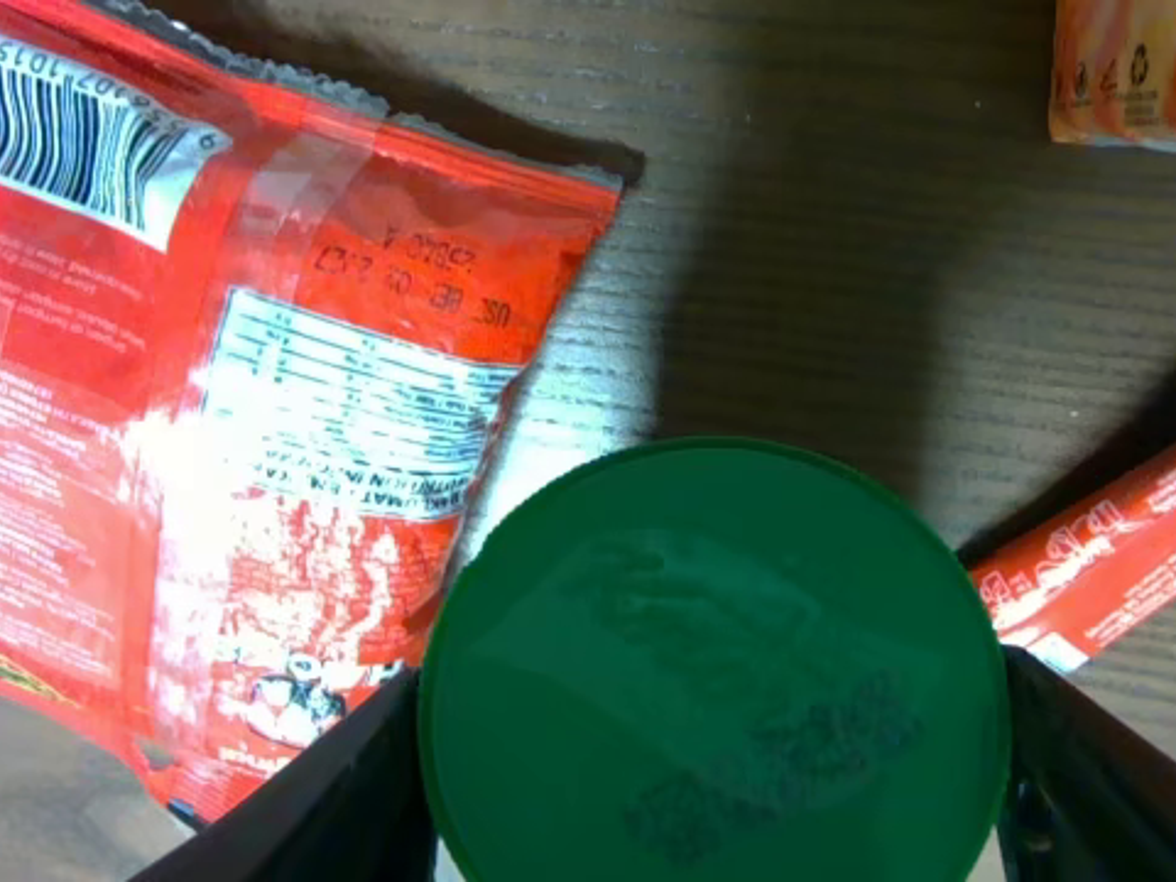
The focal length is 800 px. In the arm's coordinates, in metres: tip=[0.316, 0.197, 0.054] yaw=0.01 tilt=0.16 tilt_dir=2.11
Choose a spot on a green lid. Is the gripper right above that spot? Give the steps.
Green lid: pixel (716, 699)
Spot straight below the gripper: (723, 518)
Error right in the picture ≈ 0.003 m
Error up in the picture ≈ 0.019 m (as if seen from straight overhead; perspective puts the point's pixel below the landing spot)
Picture right, in the arm's axes = (cos(yaw), sin(yaw)) = (cos(0.01), sin(0.01)) = (1.000, 0.010)
Picture up, in the arm's axes = (-sin(yaw), cos(yaw)) = (-0.010, 1.000)
Move = error right × picture right + error up × picture up = 0.003 × (1.000, 0.010) + 0.019 × (-0.010, 1.000) = (0.003, 0.019) m
New position = tip + move = (0.316, 0.197) + (0.003, 0.019) = (0.319, 0.216) m
Length of the move = √(0.003² + 0.019²) = 0.019 m
Lined up (within 0.02 m)? 0.019 < 0.02, so yes
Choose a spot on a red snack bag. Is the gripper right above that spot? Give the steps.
Red snack bag: pixel (253, 278)
Spot straight below the gripper: (723, 518)
Error right in the picture ≈ -0.068 m
Error up in the picture ≈ 0.050 m
Picture right, in the arm's axes = (cos(yaw), sin(yaw)) = (cos(0.01), sin(0.01)) = (1.000, 0.010)
Picture up, in the arm's axes = (-sin(yaw), cos(yaw)) = (-0.010, 1.000)
Move = error right × picture right + error up × picture up = -0.068 × (1.000, 0.010) + 0.050 × (-0.010, 1.000) = (-0.069, 0.049) m
New position = tip + move = (0.316, 0.197) + (-0.069, 0.049) = (0.247, 0.246) m
Length of the move = √((-0.069)² + 0.049²) = 0.085 m
Lined up (within 0.02 m)? 0.085 ≥ 0.02, so no
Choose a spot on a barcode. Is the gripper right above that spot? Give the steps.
Barcode: pixel (57, 133)
Spot straight below the gripper: (723, 518)
Error right in the picture ≈ -0.099 m
Error up in the picture ≈ 0.071 m
Picture right, in the arm's axes = (cos(yaw), sin(yaw)) = (cos(0.01), sin(0.01)) = (1.000, 0.010)
Picture up, in the arm's axes = (-sin(yaw), cos(yaw)) = (-0.010, 1.000)
Move = error right × picture right + error up × picture up = -0.099 × (1.000, 0.010) + 0.071 × (-0.010, 1.000) = (-0.100, 0.070) m
New position = tip + move = (0.316, 0.197) + (-0.100, 0.070) = (0.216, 0.267) m
Length of the move = √((-0.100)² + 0.070²) = 0.122 m
Lined up (within 0.02 m)? 0.122 ≥ 0.02, so no
